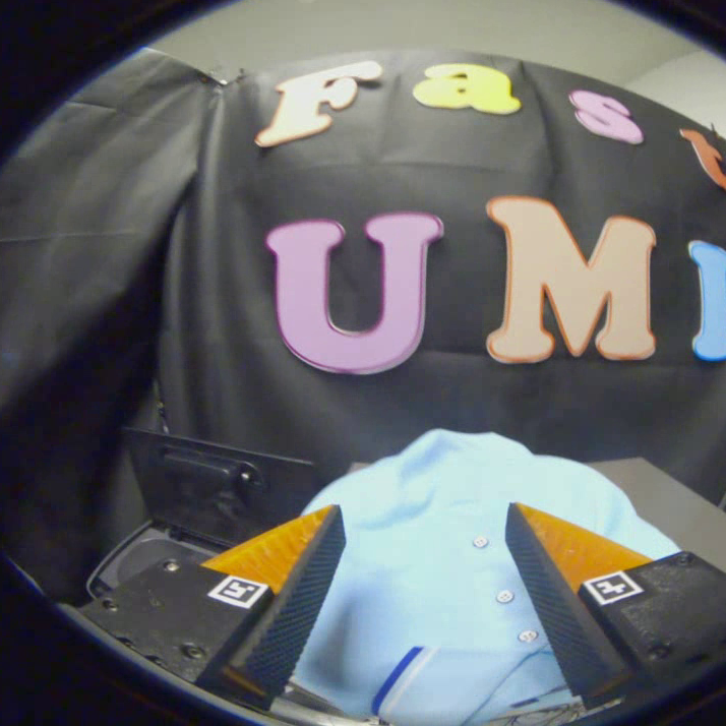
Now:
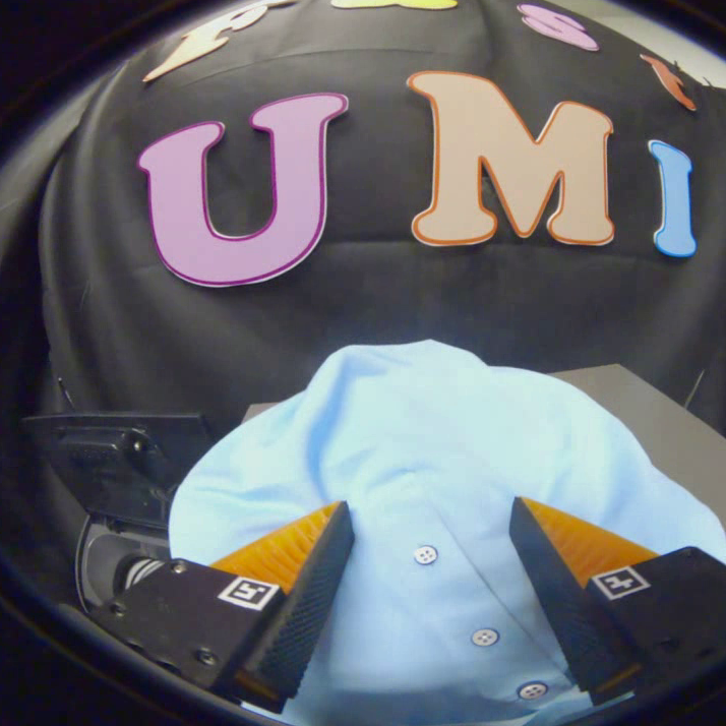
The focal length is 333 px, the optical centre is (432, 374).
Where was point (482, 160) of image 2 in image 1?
[544, 286]
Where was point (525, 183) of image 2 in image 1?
[577, 307]
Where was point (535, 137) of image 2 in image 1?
[587, 260]
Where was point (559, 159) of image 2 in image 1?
[608, 280]
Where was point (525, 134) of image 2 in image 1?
[579, 258]
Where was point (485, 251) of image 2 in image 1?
[545, 365]
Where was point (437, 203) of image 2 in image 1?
[508, 325]
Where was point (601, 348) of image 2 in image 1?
[637, 448]
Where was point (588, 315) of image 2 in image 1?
[631, 419]
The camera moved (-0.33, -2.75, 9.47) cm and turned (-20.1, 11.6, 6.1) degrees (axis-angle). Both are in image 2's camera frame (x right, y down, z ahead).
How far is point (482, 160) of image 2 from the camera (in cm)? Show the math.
Match in image 1: (544, 286)
Lens distortion: too large to triangulate
Estimated depth ≈ 30.9 cm
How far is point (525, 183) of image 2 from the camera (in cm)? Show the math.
Match in image 1: (577, 307)
Lens distortion: too large to triangulate
Estimated depth ≈ 33.8 cm
